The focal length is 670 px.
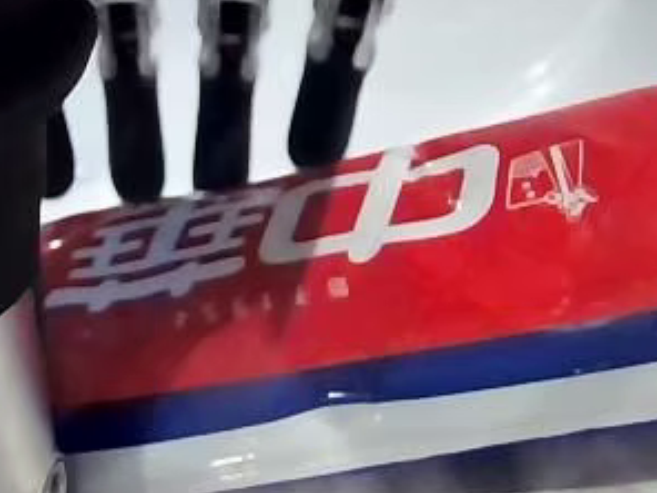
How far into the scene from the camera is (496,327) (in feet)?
0.310

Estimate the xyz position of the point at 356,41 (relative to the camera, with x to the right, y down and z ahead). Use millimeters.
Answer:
(5, -40, 130)

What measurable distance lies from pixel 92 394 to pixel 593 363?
0.068 m

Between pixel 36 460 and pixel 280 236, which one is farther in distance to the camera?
pixel 280 236

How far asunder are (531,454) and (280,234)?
0.052 meters

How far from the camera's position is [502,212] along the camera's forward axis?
0.101 meters

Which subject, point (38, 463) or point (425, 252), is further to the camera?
point (425, 252)

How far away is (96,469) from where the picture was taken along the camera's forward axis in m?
0.092

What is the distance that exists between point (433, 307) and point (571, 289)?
0.058 ft

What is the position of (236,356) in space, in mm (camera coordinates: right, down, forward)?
(-13, 15, 93)

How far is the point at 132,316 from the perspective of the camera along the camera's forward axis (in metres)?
0.095

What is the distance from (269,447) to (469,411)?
27 millimetres

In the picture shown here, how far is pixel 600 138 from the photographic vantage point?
107 mm

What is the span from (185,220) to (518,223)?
4.9 centimetres

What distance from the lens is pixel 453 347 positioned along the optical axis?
94 millimetres

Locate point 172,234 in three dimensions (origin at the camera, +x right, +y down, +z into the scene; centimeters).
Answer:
(-2.4, -0.2, 10.1)

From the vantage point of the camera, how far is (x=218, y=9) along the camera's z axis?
132 millimetres

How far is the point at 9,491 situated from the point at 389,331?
0.051 meters

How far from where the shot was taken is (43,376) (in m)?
0.079

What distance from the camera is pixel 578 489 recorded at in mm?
112
